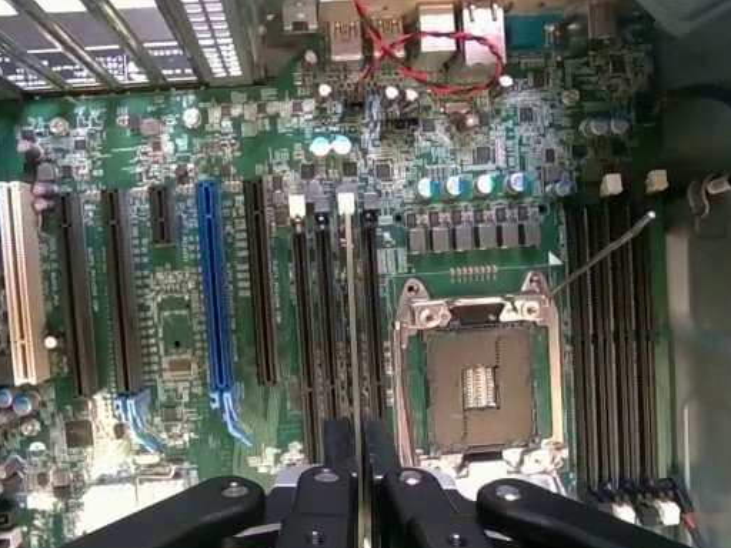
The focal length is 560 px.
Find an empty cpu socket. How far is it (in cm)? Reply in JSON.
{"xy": [479, 388], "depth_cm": 25.8}
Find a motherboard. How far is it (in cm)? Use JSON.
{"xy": [169, 144], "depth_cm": 25.1}
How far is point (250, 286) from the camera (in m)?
0.251
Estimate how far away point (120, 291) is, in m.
0.248
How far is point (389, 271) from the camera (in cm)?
25.6
